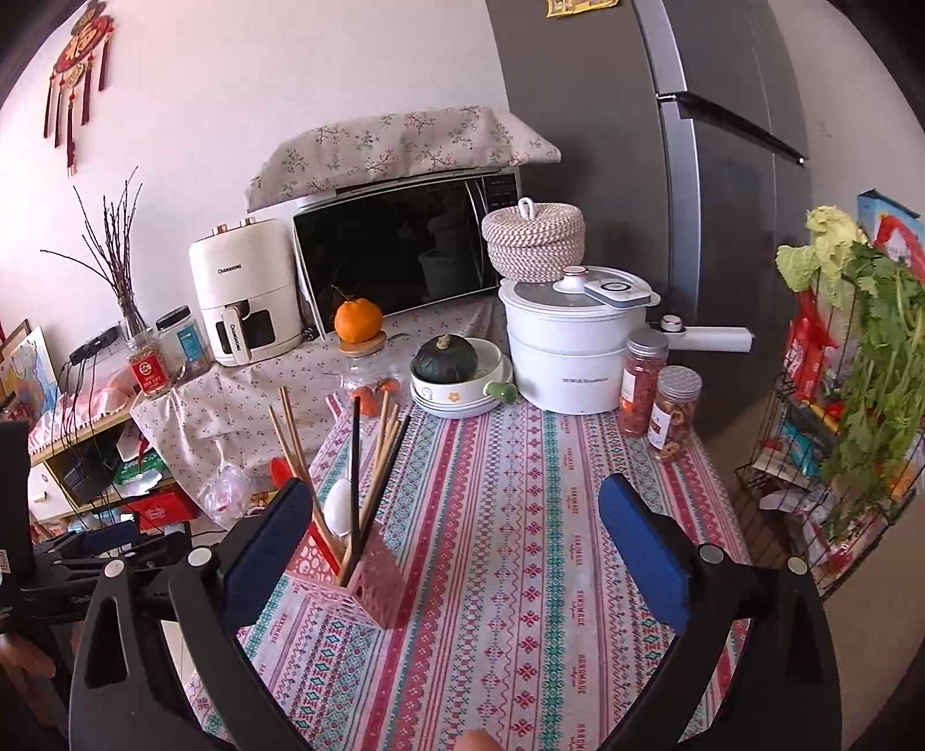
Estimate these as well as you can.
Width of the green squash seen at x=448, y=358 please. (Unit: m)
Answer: 0.101 m
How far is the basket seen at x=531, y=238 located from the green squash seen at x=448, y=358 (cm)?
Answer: 22.0 cm
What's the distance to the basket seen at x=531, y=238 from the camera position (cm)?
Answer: 47.2 cm
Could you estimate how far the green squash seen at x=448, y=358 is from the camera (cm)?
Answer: 54.8 cm
